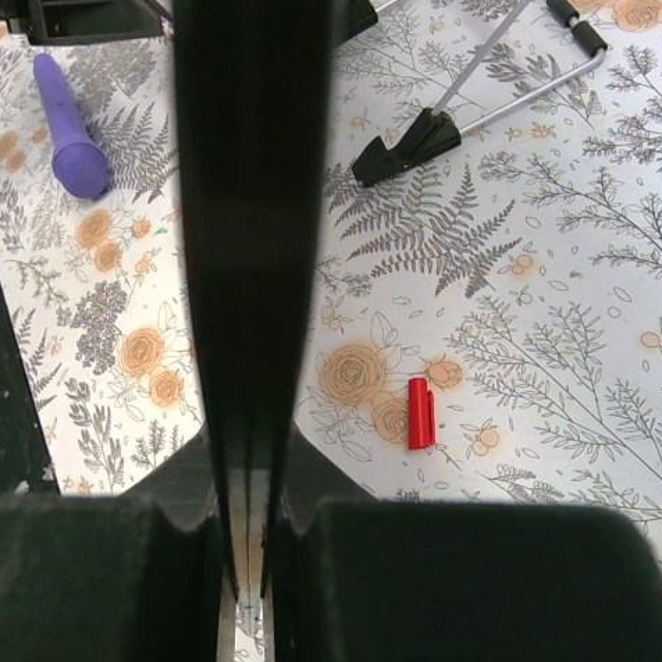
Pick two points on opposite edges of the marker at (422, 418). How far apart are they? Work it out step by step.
True size ≈ 4.1 cm
Endpoints: (422, 378), (422, 448)
Apparent size = 448 - 378 = 70 px
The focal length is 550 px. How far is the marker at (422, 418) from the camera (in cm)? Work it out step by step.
Distance = focal length * true size / apparent size = 550 * 4.1 / 70 = 32.2 cm
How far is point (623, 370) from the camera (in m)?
0.286
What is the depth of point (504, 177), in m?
0.351
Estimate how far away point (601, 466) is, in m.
0.275
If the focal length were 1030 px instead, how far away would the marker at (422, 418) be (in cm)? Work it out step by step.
Distance = focal length * true size / apparent size = 1030 * 4.1 / 70 = 60.3 cm
